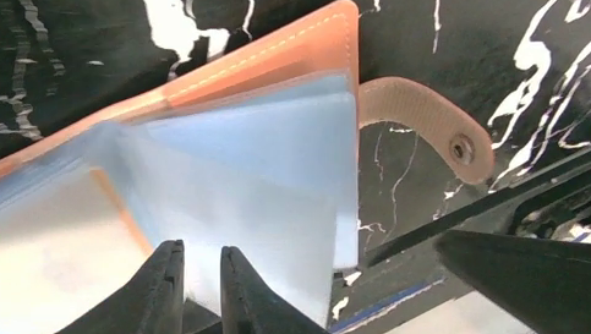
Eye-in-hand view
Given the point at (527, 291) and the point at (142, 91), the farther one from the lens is the point at (527, 291).
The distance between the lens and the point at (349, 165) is 163 mm.
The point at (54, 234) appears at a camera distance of 142 mm.
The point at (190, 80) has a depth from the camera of 141 mm.
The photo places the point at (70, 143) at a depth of 134 mm.
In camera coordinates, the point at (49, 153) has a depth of 132 mm.
